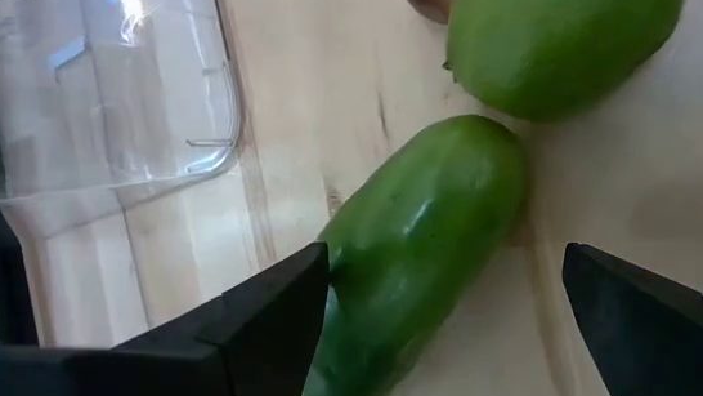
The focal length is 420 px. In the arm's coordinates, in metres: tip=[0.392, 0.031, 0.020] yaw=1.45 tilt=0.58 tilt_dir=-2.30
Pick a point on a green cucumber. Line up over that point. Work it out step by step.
Green cucumber: at (413, 254)
Where the gripper would land: (449, 259)
Gap right in the image ≈ -0.006 m
Gap up in the image ≈ 0.002 m
Image right, in the arm's axes = (cos(yaw), sin(yaw)) = (cos(1.45), sin(1.45)) = (0.121, 0.993)
Image up, in the arm's axes = (-sin(yaw), cos(yaw)) = (-0.993, 0.121)
Move = gap right * image right + gap up * image up = -0.006 * (0.121, 0.993) + 0.002 * (-0.993, 0.121) = (-0.003, -0.006) m
New position = tip + move = (0.392, 0.031) + (-0.003, -0.006) = (0.389, 0.025) m
Length of the move = sqrt((-0.003)^2 + (-0.006)^2) = 0.007 m
Lined up already (within 0.02 m)? 0.007 < 0.02, so yes
